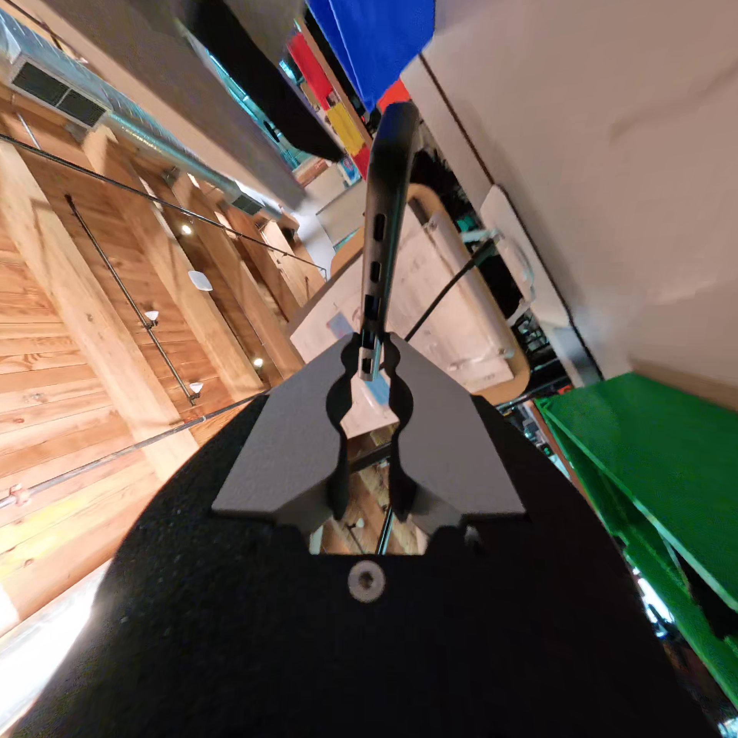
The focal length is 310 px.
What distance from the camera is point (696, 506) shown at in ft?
0.58

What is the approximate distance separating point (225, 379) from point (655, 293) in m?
3.98

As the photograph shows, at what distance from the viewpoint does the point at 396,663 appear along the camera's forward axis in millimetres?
42

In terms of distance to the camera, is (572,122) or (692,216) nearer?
(692,216)

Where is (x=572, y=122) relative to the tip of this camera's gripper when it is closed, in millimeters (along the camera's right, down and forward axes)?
(152, -169, 78)

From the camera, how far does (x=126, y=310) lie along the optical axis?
10.076 feet

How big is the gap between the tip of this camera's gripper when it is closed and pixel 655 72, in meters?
0.20

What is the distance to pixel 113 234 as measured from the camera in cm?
340.8

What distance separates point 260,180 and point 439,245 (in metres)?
0.38

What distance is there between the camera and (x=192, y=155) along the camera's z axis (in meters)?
4.11

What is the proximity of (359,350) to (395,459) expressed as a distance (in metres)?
0.07

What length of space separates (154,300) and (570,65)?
163.71 inches

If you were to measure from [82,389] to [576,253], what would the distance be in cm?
319.9

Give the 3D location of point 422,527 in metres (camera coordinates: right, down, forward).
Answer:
(0.013, 0.037, 0.072)

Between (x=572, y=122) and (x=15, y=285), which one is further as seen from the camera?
(x=15, y=285)

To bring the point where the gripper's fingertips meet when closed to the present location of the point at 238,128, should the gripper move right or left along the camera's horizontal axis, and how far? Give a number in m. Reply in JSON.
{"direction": "left", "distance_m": 0.029}

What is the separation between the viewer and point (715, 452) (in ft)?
0.67

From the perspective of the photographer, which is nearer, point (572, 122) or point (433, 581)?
point (433, 581)

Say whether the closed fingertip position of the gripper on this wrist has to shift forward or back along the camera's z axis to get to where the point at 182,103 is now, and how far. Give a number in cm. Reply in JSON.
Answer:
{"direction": "back", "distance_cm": 9.0}

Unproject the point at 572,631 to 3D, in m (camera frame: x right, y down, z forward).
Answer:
(0.029, 0.038, 0.045)

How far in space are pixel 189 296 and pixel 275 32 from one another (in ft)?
13.61

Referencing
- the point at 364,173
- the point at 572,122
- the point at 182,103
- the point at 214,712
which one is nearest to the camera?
the point at 214,712

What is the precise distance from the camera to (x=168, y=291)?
368.2cm

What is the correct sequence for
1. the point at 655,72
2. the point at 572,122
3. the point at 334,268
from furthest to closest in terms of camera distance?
the point at 334,268 > the point at 572,122 > the point at 655,72

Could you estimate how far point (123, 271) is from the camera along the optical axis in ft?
10.77

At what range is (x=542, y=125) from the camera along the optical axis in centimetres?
26.6

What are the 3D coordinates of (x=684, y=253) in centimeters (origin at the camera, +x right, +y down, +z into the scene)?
(20.4, -7.5, 20.0)
